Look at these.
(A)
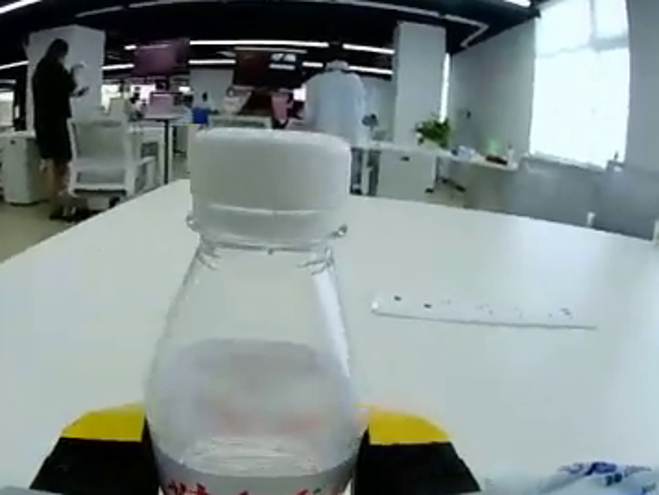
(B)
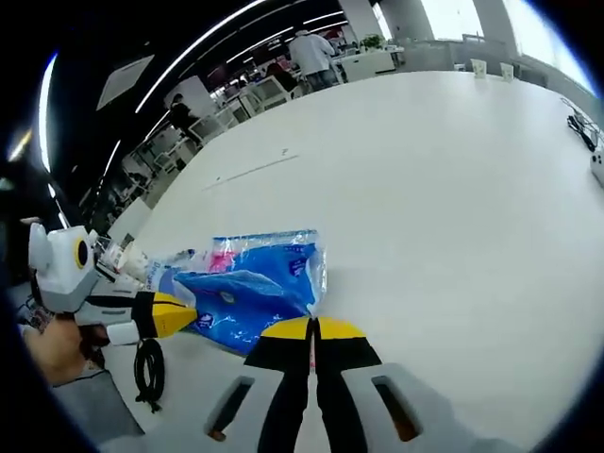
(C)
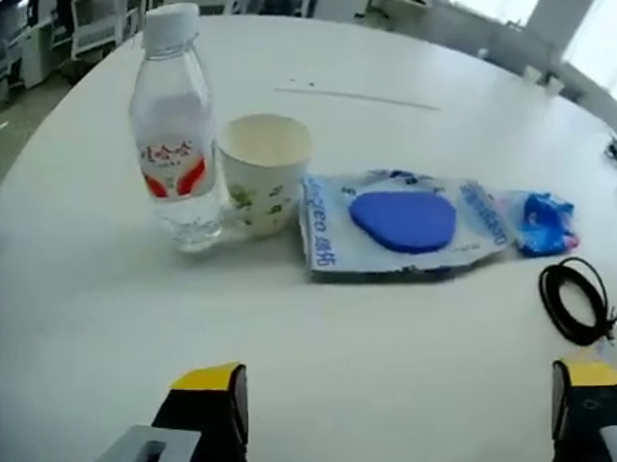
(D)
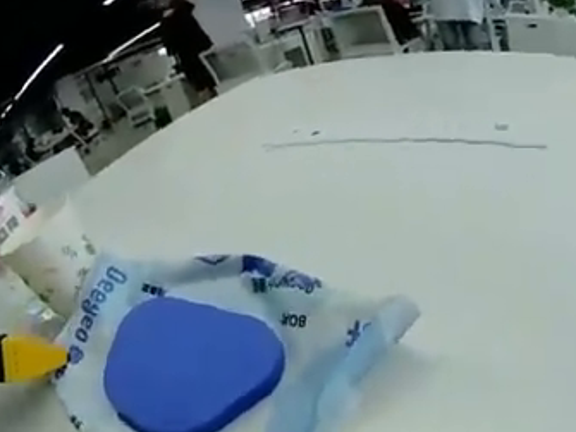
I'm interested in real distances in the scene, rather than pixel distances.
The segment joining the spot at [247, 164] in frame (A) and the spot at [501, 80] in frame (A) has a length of 5.55 meters.
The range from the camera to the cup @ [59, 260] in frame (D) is 0.21 meters.
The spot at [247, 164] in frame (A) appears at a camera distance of 0.06 meters.
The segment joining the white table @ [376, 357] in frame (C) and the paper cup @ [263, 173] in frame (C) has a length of 0.15 meters.
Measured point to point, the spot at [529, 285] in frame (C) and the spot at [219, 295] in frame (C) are 0.30 meters apart.
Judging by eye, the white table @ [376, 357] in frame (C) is 0.20 meters from the camera.
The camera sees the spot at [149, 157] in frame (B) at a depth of 3.87 meters.
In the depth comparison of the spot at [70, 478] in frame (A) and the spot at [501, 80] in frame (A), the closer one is the spot at [70, 478] in frame (A).
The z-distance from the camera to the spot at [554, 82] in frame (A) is 3.43 meters.
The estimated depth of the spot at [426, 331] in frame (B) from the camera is 0.11 meters.
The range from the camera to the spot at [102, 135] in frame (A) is 2.17 meters.
